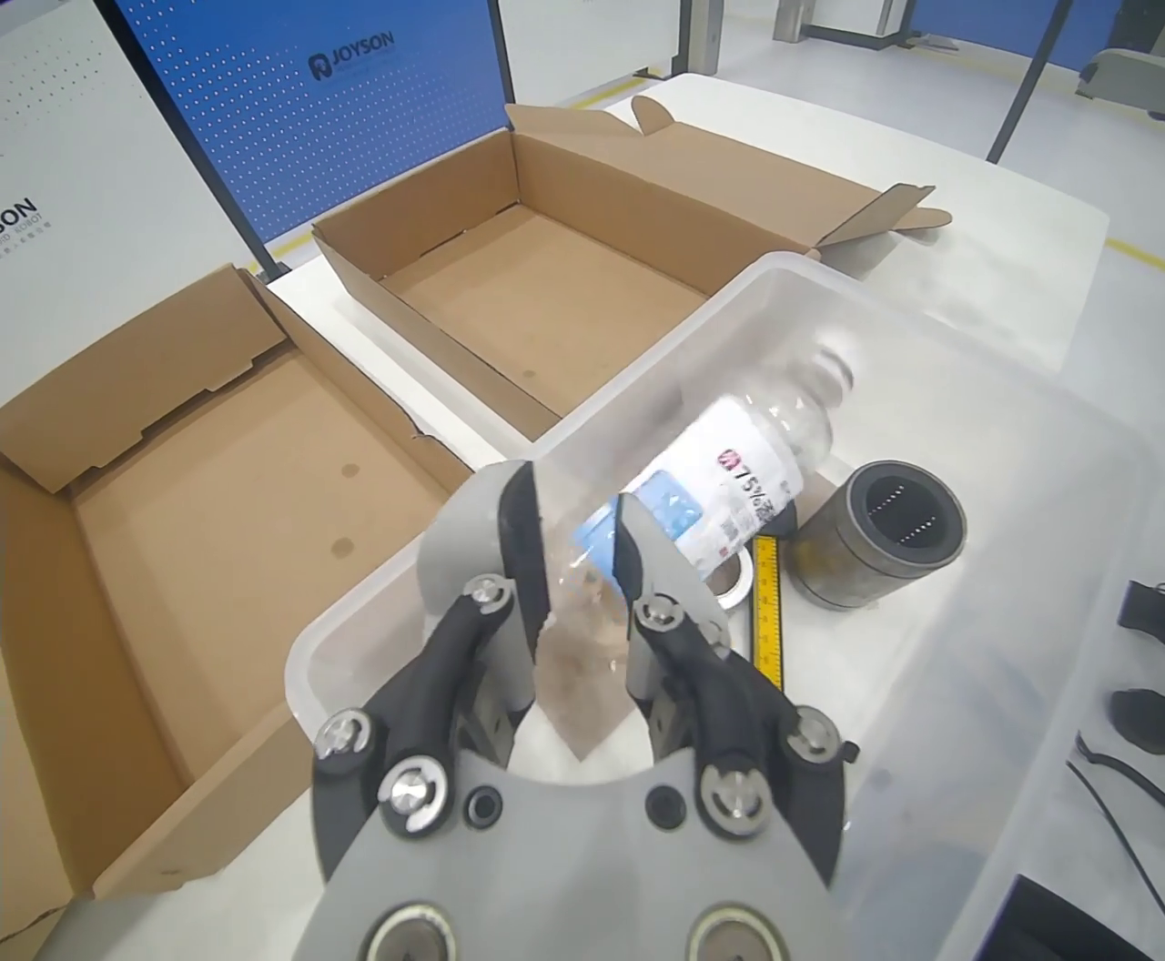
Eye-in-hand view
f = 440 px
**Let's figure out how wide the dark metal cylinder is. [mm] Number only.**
51

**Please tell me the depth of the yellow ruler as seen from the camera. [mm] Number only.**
227

